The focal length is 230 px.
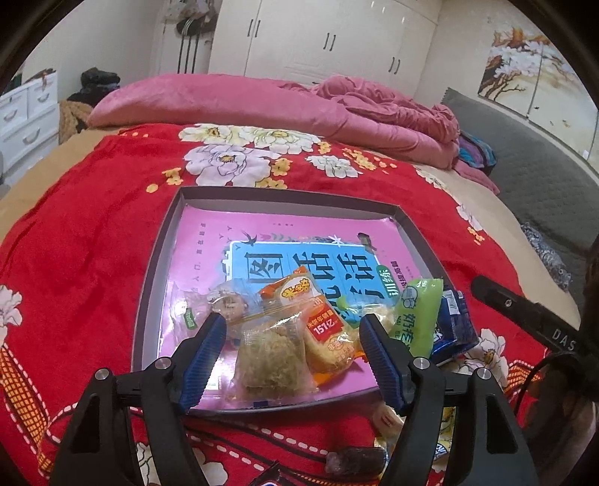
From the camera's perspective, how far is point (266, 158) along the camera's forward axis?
0.350 metres

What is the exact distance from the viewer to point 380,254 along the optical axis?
0.898 feet

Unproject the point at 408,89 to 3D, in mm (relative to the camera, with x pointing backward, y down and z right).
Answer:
(-2008, -2036, 1373)

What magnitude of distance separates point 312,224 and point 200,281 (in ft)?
0.497

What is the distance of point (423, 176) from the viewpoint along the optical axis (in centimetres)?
50.2

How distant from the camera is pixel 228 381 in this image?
0.141 metres

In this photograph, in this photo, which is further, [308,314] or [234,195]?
[234,195]

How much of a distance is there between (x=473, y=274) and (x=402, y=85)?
2.869 meters

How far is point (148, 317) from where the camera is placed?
14.2cm

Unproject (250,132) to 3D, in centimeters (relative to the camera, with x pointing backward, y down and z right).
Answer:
(-45.2, -27.3, -9.8)

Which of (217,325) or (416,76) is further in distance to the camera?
(416,76)

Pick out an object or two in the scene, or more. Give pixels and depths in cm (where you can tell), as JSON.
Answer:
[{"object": "red label", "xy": [324, 323], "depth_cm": 16.5}, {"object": "shallow grey cardboard box", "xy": [157, 258], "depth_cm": 17.5}, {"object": "red floral blanket", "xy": [94, 224]}, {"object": "dark blue foil packet", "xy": [451, 322], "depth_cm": 15.5}, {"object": "pale green packet", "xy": [419, 314], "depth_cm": 16.4}, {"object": "round pastry", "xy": [225, 303], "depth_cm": 14.8}]

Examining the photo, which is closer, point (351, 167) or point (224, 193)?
point (224, 193)

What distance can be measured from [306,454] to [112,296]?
201mm

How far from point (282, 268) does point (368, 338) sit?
0.136 meters

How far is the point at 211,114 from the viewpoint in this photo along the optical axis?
459 mm

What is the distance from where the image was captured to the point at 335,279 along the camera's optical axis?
0.230 m

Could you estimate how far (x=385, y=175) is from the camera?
0.442 metres
